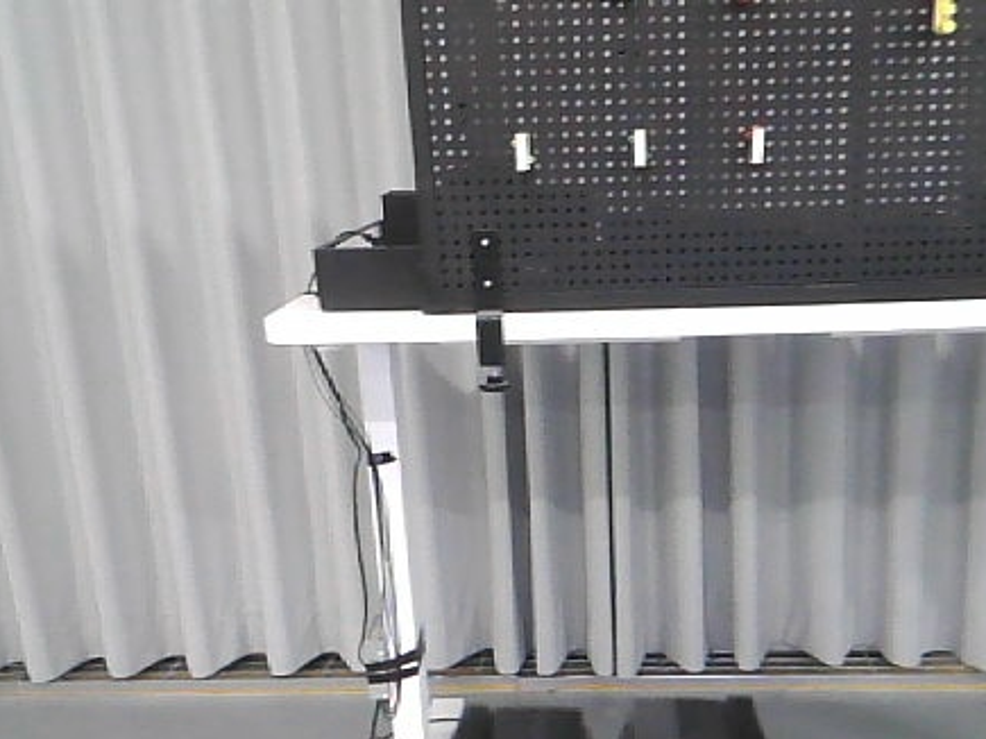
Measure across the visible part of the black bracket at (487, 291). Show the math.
Real size ≈ 17.5 cm
Opposite edges: (484, 231), (494, 390)
Size in the image = √((494 − 484)² + (390 − 231)²) = 159 px
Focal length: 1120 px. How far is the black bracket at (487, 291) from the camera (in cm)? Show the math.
Depth = focal length × real size ÷ size in the image = 1120 × 17.5 ÷ 159 = 123.3 cm
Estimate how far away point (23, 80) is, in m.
1.880
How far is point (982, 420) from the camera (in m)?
2.021
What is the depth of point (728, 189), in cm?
123.0
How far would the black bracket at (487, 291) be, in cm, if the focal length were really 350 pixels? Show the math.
Depth = focal length × real size ÷ size in the image = 350 × 17.5 ÷ 159 = 38.5 cm
